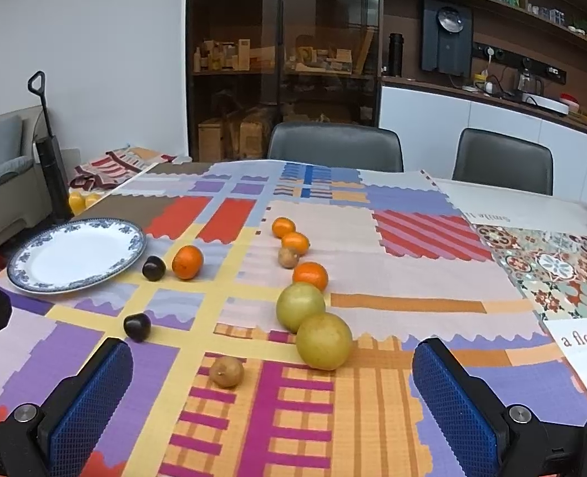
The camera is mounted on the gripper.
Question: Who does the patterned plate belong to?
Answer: Can't tell from the photo.

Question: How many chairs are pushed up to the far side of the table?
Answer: There are two chairs at the far side of the table.

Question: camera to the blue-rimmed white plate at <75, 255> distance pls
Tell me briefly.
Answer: 0.42 m or so.

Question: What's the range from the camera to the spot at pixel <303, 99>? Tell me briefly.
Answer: 1.42 m, roughly.

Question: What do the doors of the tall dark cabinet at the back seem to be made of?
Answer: Glass, with dark frames.

